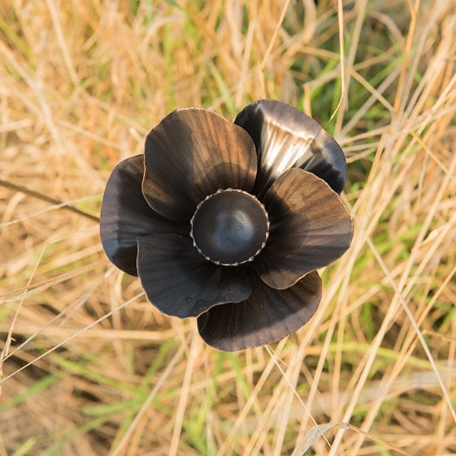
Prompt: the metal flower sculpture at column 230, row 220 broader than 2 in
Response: yes

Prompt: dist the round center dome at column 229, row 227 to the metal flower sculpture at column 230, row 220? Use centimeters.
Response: 0.3 cm

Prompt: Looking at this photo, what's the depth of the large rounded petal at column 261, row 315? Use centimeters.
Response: 39.4 cm

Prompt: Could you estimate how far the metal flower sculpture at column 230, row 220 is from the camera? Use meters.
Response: 0.415 m

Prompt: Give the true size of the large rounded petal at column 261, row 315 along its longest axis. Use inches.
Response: 2.1 in

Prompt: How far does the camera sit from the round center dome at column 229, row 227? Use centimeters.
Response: 41.4 cm

